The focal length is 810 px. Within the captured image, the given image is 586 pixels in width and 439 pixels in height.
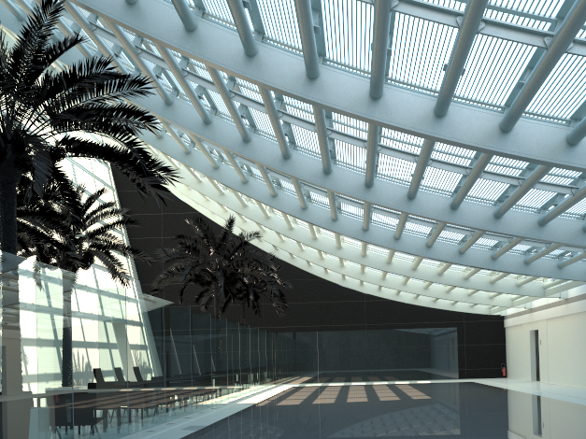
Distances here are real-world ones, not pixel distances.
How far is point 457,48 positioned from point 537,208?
29.9 ft

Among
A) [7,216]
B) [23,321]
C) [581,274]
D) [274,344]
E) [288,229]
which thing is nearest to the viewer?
[23,321]

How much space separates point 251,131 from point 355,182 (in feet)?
8.40

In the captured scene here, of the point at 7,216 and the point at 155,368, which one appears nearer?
the point at 7,216

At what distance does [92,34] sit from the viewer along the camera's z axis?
52.6 feet

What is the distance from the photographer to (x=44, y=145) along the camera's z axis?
1187 cm

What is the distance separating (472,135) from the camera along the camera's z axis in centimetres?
1183

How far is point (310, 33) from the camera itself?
10.6 m

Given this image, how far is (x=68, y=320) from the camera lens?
11.7 m

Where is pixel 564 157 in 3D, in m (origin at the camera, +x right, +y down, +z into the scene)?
(3.86, -0.87, 11.67)

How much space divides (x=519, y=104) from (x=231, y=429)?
8413 mm

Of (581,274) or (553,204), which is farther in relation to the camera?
(581,274)

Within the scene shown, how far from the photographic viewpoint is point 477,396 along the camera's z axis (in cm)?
2471

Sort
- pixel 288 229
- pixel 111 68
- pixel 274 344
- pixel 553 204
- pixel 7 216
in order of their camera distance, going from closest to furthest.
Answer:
pixel 111 68
pixel 7 216
pixel 553 204
pixel 288 229
pixel 274 344

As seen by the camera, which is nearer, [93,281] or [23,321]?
[23,321]

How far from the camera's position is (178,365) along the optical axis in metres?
18.6

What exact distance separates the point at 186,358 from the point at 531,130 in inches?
426

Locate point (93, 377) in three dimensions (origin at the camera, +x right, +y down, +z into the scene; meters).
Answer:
(-3.11, 2.47, 12.63)

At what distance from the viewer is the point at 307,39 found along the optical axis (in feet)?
35.1

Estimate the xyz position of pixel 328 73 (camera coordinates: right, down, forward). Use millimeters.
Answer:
(518, -2068, 12134)

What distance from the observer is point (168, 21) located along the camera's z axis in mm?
12448

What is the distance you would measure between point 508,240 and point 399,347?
20619mm

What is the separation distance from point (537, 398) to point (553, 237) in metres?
7.17
